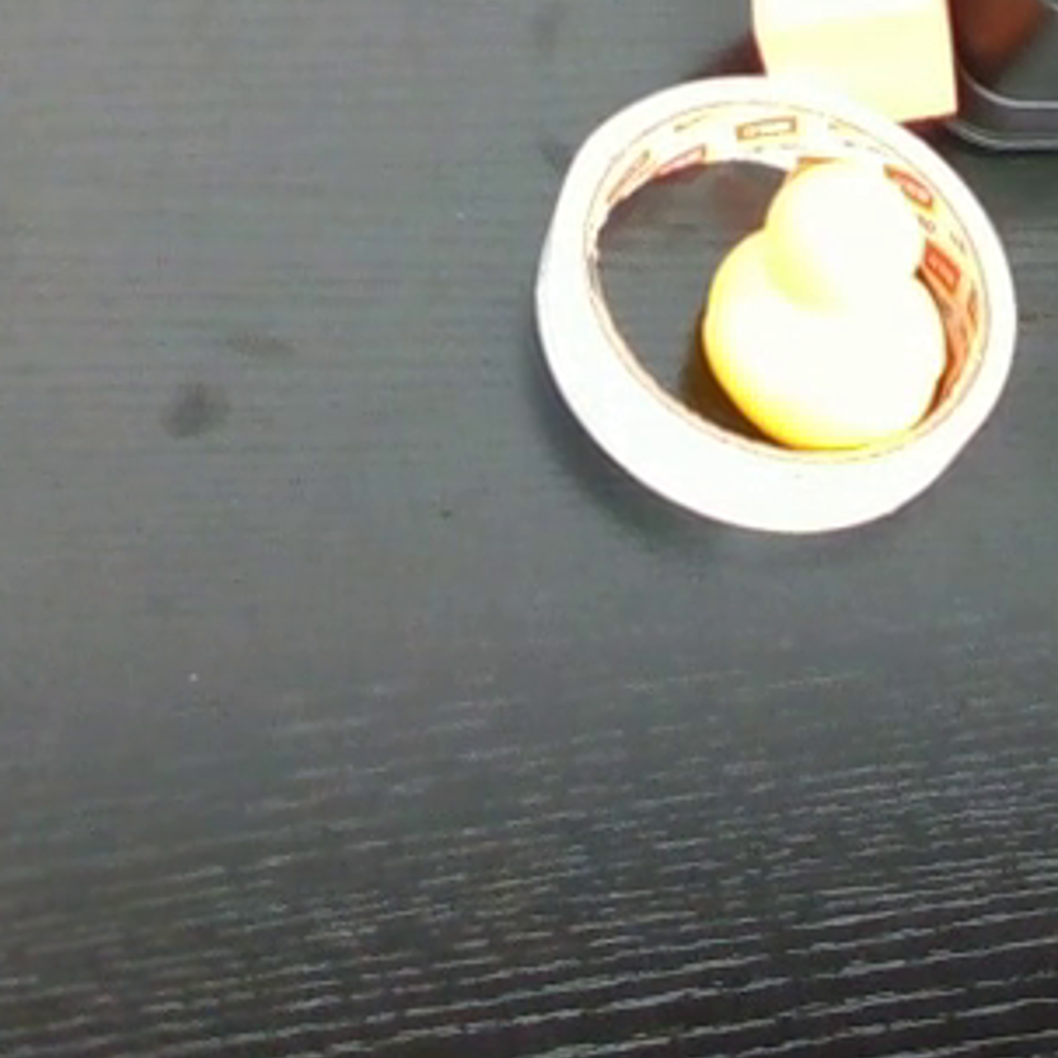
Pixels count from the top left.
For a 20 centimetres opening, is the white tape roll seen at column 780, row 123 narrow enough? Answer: Yes.
